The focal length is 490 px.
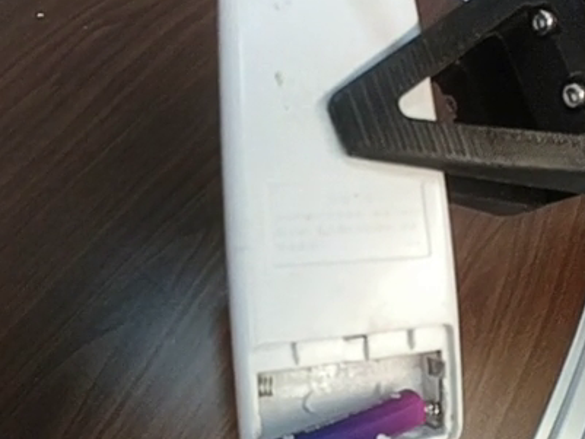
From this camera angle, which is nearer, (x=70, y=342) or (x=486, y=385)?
(x=70, y=342)

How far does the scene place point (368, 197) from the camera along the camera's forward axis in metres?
0.109

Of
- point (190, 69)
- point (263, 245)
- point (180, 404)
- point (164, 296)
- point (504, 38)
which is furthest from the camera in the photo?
point (190, 69)

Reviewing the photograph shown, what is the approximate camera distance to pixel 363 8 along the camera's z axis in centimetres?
11.6

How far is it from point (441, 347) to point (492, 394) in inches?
9.32

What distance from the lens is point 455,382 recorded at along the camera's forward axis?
4.37 inches

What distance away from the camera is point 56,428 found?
0.830 feet

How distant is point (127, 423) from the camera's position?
10.33 inches

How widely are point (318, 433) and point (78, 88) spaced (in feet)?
1.160

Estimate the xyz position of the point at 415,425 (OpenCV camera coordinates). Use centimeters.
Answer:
(2.9, 4.8, 10.6)

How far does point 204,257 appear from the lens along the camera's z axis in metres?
0.317

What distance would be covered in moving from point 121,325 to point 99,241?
0.060 m

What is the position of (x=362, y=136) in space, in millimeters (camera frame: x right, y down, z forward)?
(15, -18, 105)

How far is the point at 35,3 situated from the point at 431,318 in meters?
0.467

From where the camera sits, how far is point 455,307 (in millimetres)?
112

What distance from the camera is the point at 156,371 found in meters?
0.280

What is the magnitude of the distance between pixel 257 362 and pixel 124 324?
0.215m

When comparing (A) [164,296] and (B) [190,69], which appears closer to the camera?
(A) [164,296]

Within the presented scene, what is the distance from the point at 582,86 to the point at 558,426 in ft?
0.953

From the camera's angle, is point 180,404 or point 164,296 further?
point 164,296

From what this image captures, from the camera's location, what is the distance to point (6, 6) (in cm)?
39.6

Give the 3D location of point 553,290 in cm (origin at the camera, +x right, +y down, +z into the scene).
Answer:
(20.6, 5.6, 34.8)

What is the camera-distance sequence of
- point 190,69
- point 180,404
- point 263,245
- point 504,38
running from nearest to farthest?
point 263,245 < point 504,38 < point 180,404 < point 190,69
